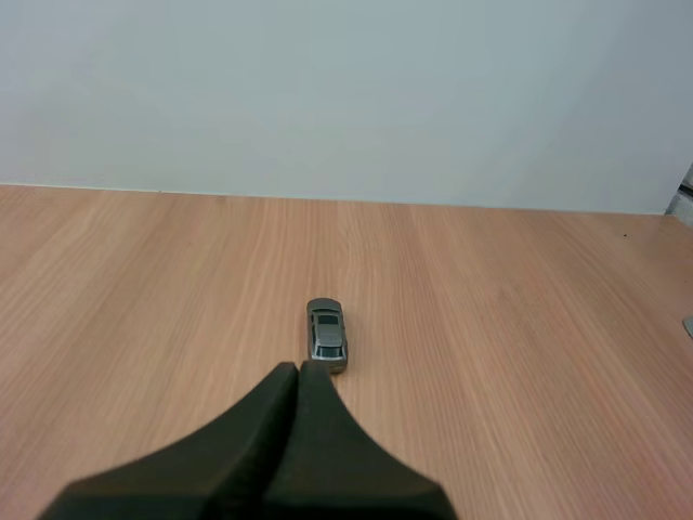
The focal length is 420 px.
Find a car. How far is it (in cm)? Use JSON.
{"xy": [328, 347], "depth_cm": 27.3}
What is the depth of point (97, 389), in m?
0.258
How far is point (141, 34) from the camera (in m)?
0.383
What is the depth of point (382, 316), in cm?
33.1
